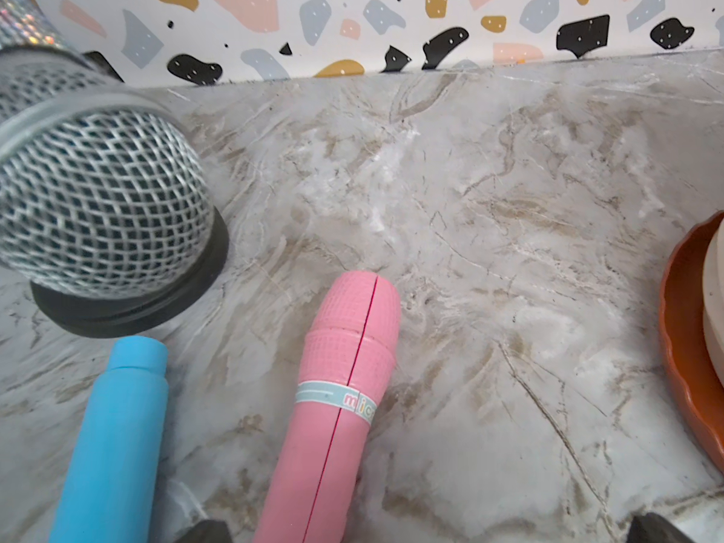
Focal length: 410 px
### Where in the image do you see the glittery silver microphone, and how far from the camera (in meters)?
(78, 198), 0.10 metres

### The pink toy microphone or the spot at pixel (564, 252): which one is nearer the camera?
pink toy microphone

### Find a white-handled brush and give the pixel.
not found

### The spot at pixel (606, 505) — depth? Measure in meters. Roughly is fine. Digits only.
0.16

